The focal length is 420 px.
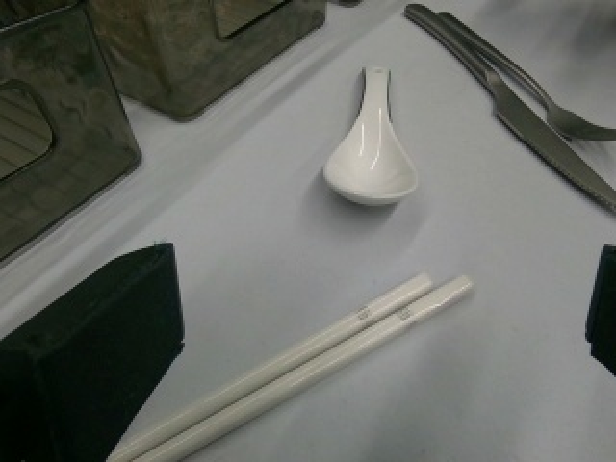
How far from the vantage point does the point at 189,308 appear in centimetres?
16.7

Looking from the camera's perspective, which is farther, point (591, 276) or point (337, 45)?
point (337, 45)

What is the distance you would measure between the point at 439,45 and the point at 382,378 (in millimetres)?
243

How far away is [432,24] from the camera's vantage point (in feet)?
0.986

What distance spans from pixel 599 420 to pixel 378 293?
9.0cm

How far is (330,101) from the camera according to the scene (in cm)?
24.9

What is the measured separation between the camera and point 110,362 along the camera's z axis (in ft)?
0.224

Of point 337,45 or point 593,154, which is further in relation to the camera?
point 337,45

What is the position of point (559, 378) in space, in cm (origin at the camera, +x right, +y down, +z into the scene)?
(9.3, 5.5, 14.6)

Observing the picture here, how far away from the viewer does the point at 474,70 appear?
0.264 meters

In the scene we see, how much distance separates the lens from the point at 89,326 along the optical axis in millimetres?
64

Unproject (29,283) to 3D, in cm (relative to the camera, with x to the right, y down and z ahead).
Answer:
(-11.0, 2.1, 17.6)

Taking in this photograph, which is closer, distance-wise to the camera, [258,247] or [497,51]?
[258,247]

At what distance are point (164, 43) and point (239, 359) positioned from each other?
5.85 inches

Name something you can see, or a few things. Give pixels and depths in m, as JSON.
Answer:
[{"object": "chopsticks", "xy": [314, 362], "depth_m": 0.152}]

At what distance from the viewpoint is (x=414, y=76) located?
0.874 feet

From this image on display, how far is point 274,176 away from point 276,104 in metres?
0.059

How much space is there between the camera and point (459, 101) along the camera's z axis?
0.820ft
